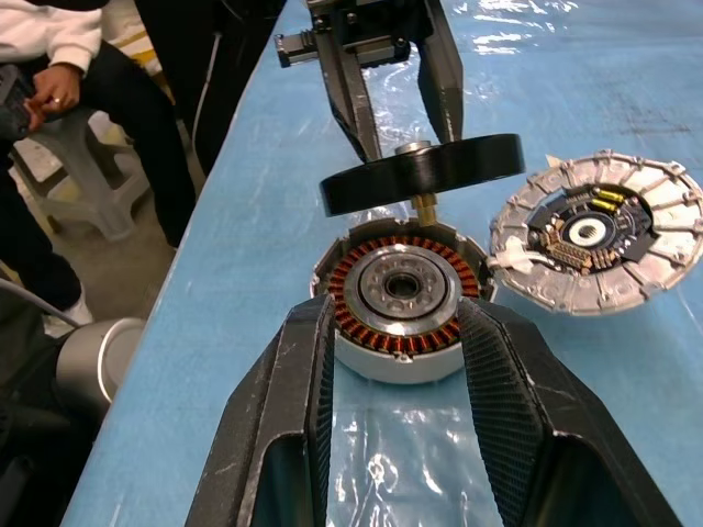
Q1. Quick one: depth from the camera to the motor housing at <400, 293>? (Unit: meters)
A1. I'd estimate 0.212m.

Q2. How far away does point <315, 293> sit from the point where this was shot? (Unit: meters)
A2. Roughly 0.211m.

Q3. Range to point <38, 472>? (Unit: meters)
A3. Roughly 0.253m.

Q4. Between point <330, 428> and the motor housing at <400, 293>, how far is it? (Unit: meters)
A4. Close to 0.137m.

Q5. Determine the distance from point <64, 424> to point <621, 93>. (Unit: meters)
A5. Best guess: 0.538m.

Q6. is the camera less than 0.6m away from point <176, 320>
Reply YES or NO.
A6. YES.

